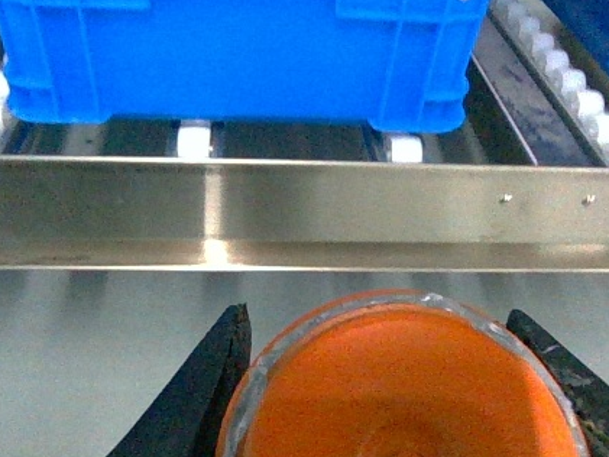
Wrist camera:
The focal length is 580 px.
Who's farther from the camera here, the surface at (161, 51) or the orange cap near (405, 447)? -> That's the surface at (161, 51).
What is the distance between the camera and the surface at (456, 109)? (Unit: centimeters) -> Around 39.1 centimeters.
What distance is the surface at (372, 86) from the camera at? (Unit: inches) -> Approximately 14.7 inches.
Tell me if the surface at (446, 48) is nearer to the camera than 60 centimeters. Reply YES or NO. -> YES
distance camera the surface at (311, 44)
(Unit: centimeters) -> It's 34.7 centimeters away.
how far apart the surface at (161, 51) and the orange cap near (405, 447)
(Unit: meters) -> Roughly 0.322 meters.
